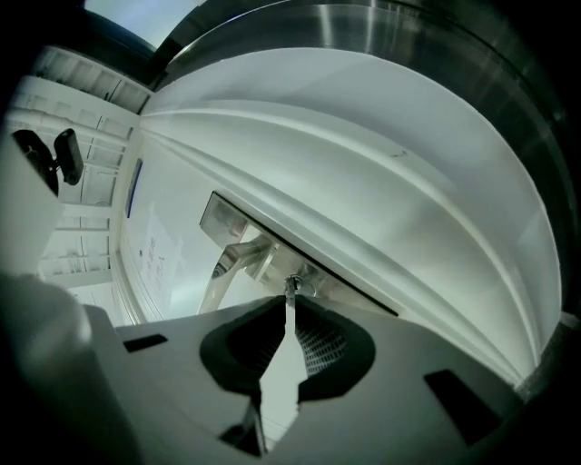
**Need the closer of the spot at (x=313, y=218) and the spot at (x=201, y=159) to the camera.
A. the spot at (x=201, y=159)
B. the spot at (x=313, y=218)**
B

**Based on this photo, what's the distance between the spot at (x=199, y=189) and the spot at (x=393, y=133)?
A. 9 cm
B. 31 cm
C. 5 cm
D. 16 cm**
B

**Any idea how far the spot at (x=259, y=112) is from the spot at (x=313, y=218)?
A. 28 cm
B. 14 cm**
B

